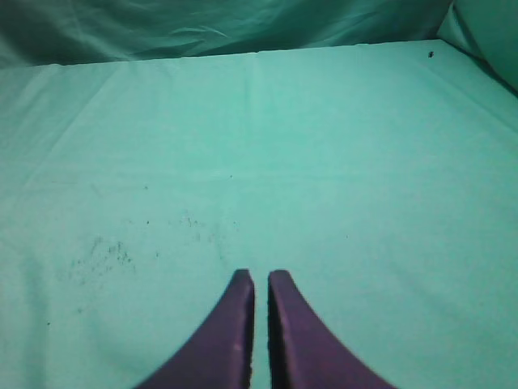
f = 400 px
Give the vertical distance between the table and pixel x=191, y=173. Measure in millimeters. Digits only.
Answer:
0
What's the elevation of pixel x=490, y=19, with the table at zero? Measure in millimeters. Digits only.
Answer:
61
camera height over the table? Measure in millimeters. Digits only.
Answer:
240
